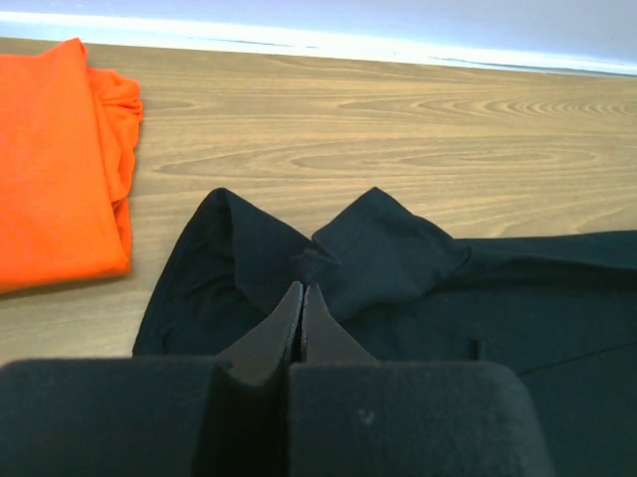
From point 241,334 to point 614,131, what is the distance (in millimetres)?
548

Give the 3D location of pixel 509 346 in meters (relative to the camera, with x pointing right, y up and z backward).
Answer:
(0.166, -0.091, -0.343)

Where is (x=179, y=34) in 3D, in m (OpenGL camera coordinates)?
(-0.148, 0.219, -0.405)

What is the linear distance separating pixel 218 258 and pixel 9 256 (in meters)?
0.13

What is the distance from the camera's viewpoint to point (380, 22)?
45.3 centimetres

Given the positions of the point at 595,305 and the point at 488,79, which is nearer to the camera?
the point at 595,305

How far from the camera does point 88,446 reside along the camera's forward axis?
1.15 inches

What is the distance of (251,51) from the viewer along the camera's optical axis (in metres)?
0.42

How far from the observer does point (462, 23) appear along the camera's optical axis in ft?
1.55

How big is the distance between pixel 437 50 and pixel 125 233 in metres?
0.43

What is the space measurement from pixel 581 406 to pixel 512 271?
0.13 m

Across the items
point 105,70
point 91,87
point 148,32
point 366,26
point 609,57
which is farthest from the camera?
point 609,57

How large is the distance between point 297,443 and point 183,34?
0.47 m

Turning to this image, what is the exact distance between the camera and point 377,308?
0.32m

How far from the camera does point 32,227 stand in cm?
26.1

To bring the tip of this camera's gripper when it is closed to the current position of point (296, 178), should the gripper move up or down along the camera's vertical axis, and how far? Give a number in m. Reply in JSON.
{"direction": "up", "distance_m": 0.079}

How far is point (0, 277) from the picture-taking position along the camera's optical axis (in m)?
0.25

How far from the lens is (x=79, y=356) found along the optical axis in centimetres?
26.5

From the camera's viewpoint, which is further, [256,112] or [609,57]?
[609,57]

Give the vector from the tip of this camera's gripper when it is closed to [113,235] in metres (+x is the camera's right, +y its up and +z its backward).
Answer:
(-0.139, 0.024, -0.123)

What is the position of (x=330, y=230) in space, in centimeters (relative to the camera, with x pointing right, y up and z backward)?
(0.8, 1.0, -31.1)

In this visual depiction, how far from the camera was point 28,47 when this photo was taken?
1.174 ft

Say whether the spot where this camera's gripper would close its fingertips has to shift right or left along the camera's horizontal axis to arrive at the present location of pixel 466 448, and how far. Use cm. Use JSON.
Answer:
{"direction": "right", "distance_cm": 1.7}

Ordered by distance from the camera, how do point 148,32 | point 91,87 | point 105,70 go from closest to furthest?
point 91,87, point 105,70, point 148,32

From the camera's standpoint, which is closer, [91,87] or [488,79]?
[91,87]

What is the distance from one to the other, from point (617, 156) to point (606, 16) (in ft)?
0.61

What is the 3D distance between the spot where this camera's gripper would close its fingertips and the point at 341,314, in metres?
0.15
